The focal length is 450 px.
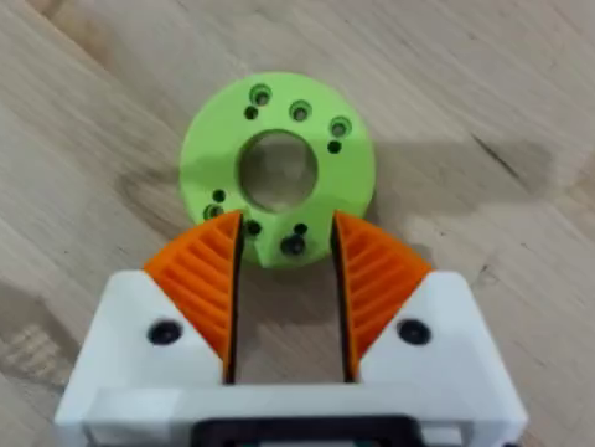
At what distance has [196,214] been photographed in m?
0.206

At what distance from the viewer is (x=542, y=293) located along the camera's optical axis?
0.228 metres

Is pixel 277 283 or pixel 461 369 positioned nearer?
pixel 461 369

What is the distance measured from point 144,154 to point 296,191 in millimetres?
78

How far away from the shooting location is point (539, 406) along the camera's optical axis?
0.763 ft

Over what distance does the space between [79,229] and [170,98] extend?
8.0 centimetres

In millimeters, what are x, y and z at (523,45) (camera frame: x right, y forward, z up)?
(108, 220, 85)

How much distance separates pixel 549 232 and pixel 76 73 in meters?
0.245

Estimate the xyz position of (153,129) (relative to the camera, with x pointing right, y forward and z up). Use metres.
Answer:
(-0.072, 0.222, 0.047)

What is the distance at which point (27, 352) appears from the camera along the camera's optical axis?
23.0 cm

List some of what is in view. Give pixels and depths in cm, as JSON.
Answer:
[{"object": "disc", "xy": [279, 137], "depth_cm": 22.0}]

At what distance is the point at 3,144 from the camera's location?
0.222 m

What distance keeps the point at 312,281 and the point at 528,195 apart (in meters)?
0.113

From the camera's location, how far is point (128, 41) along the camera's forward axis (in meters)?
0.218

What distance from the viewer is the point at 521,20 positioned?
0.219 meters

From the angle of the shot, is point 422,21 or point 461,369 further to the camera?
point 422,21

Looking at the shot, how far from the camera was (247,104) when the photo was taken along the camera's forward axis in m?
0.202
